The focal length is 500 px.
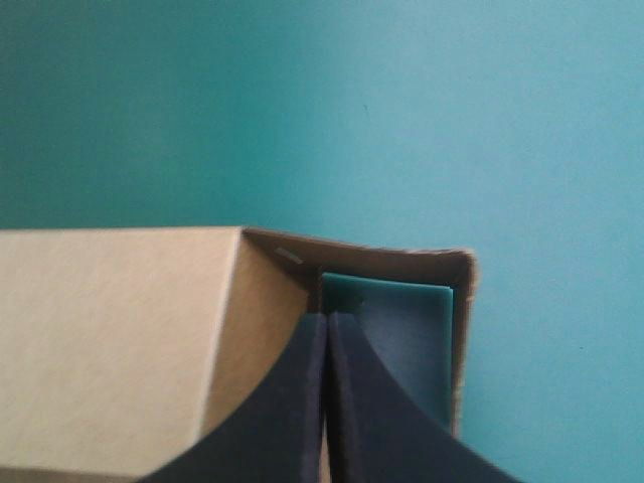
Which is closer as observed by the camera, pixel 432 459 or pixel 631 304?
pixel 432 459

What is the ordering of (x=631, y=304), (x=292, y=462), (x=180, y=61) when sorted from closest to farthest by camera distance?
(x=292, y=462) → (x=631, y=304) → (x=180, y=61)

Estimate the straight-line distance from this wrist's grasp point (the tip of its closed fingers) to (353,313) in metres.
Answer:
0.277

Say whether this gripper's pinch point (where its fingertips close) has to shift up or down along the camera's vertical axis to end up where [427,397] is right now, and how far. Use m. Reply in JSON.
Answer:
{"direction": "down", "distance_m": 0.100}

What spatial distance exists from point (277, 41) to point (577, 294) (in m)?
0.339

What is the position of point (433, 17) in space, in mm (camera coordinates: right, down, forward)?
(101, -181, 451)

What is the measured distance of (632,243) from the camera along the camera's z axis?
367 mm

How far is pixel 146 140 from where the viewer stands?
1.560 feet

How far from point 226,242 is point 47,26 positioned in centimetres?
43.3

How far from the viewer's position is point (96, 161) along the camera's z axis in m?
0.480

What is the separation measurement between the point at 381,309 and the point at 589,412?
156mm

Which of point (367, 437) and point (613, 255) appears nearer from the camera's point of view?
point (367, 437)

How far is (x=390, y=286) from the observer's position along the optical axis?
0.394 meters

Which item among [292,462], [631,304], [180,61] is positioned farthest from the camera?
[180,61]

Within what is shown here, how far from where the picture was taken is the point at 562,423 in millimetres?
344

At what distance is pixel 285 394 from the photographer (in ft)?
0.271

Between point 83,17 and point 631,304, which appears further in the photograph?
point 83,17

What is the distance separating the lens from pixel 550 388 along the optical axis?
13.85 inches

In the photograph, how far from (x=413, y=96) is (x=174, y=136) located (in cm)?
22.3

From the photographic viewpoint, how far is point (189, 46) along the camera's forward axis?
495mm

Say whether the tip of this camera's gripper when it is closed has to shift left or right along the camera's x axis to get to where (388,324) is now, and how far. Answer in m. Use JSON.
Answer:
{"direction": "right", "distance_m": 0.052}

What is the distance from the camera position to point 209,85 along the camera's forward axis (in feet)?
1.570

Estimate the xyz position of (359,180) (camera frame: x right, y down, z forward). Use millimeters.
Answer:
(33, -32, 424)

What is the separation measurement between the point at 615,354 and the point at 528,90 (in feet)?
0.705

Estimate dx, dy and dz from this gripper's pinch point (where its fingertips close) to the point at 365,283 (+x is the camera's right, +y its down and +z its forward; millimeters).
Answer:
(35, 20, 276)

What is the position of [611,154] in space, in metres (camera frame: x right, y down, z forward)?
(0.224, -0.049, 0.387)

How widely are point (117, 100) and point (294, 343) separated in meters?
0.463
